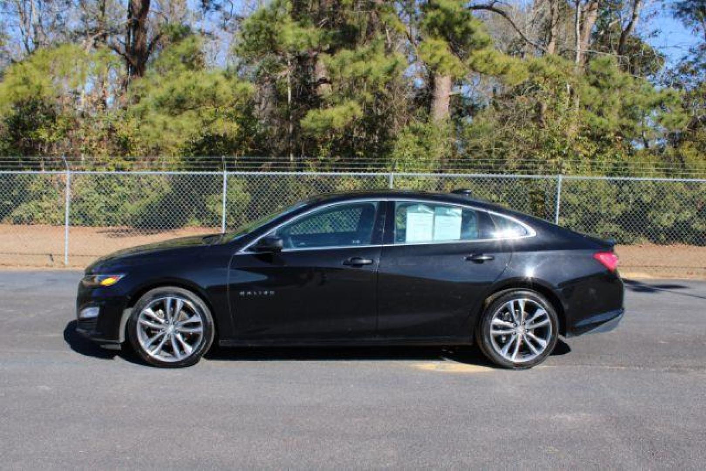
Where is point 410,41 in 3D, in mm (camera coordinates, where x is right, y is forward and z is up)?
(1382, 16141, 4631)

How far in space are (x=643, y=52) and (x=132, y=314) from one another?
22326mm

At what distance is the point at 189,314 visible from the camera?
5777 mm

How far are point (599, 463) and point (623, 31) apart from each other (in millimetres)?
22357

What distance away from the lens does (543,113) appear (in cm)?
1666

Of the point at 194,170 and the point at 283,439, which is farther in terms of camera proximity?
the point at 194,170

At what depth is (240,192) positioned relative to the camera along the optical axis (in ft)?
53.9

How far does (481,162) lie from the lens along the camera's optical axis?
15.9 m

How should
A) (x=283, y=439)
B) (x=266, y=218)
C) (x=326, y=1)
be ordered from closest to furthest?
(x=283, y=439) < (x=266, y=218) < (x=326, y=1)

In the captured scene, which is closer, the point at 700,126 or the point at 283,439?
the point at 283,439

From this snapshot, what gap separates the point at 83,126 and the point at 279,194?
6.88 m

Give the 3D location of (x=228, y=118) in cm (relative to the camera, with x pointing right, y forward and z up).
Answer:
(-318, 1727, 297)

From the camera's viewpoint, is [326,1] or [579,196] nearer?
[579,196]

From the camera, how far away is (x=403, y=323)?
19.0 ft

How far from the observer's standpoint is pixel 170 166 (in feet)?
57.3

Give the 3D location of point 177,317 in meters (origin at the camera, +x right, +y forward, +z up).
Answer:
(-1.49, 5.75, -0.70)

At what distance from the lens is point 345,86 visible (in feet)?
49.7

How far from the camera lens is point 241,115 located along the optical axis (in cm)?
1761

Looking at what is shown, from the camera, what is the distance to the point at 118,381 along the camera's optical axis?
545 cm

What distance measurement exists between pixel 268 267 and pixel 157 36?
1979cm

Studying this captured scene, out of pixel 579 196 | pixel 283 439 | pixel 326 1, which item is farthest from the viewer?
pixel 326 1

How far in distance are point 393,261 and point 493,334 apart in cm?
108

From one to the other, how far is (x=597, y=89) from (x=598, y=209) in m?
3.65
